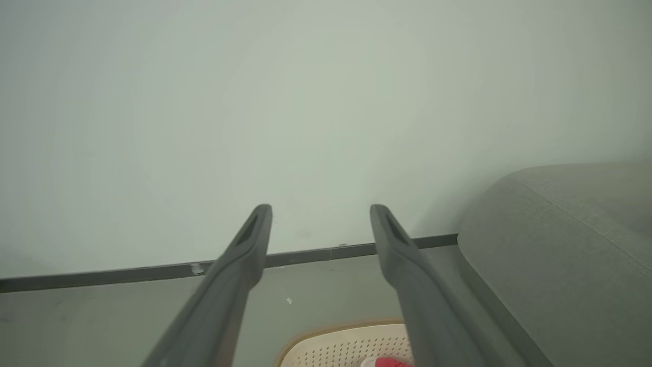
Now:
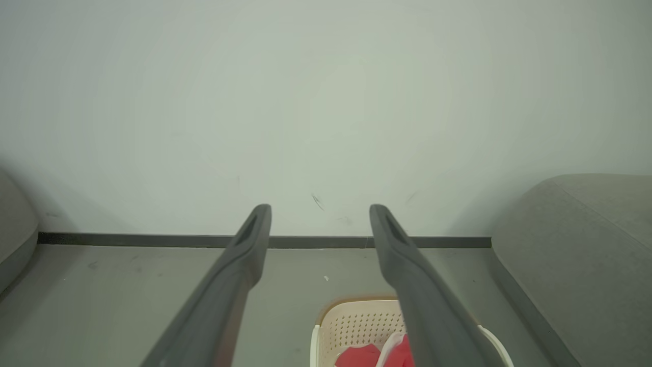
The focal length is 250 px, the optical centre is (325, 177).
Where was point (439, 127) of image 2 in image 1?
[398, 126]
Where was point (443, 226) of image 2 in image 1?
[409, 227]
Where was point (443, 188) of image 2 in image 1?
[406, 189]
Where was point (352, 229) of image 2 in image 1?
[311, 241]
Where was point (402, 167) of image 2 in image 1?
[362, 172]
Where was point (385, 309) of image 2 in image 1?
[354, 337]
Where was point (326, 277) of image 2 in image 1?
[289, 299]
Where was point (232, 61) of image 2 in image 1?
[148, 60]
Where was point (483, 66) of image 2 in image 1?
[439, 58]
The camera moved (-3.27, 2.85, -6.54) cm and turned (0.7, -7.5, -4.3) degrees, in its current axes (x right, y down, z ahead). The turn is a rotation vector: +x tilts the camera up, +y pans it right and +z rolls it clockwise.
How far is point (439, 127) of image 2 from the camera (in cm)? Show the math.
Same point in image 1: (398, 126)
Lens distortion: small
Without the rotation = (398, 126) rotated by (-0.7, 7.5, 4.3) degrees = (439, 134)
Shift in y = 134 - 127 = 7 px, too small to triangulate
Estimated depth ≈ 58.0 cm
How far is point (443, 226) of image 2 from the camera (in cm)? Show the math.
Same point in image 1: (409, 227)
Lens distortion: small
Without the rotation = (409, 227) rotated by (-0.7, 7.5, 4.3) degrees = (443, 241)
Shift in y = 241 - 226 = 15 px
Pixels from centre = 241 - 177 = 64 px
Depth = (focal length · move down - pixels from centre · move ahead) / shift = (250 · 2.85 - 64 · (-6.54)) / 15 = (712.5 - (-418.56)) / 15 = 1131.06 / 15 = 75.4 cm
